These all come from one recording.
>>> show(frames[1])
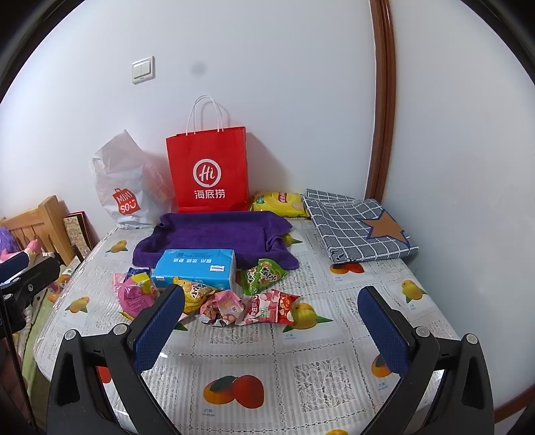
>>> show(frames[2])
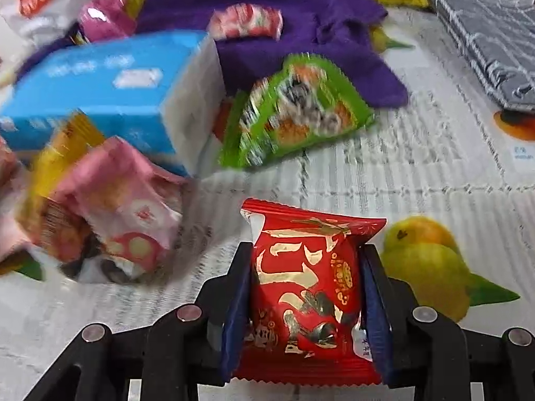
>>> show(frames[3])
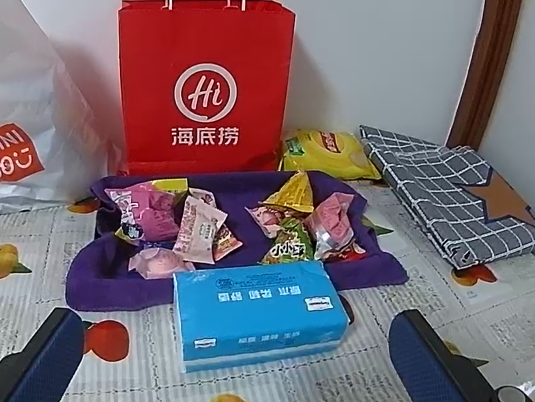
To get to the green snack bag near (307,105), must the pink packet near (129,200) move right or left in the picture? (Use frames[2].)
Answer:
right
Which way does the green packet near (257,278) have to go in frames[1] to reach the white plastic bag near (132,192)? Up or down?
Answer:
up
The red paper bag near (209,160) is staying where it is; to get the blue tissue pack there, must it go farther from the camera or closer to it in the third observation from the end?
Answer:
farther
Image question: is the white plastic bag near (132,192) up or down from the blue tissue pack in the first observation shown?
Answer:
up
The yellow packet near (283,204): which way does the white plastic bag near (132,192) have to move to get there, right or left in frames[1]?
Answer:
right
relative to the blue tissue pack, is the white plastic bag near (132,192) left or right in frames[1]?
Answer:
left
